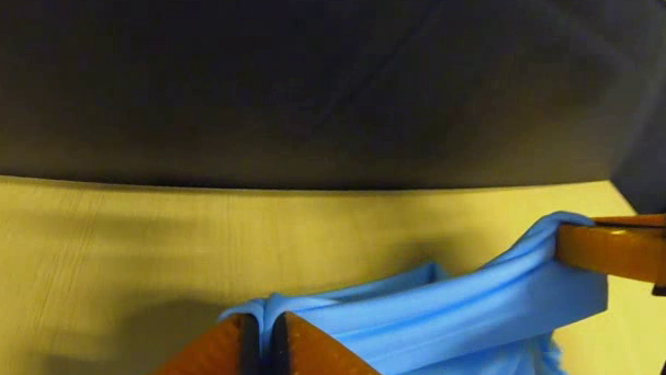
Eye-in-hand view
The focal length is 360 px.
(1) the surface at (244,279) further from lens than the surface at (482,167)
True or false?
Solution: false
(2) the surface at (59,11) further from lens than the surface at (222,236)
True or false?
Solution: false
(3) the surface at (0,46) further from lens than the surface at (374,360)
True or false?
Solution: false
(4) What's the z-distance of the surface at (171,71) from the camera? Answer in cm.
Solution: approx. 15.2 cm
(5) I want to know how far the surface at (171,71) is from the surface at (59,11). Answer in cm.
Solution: approx. 6.7 cm
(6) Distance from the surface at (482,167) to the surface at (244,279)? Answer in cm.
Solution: approx. 25.2 cm
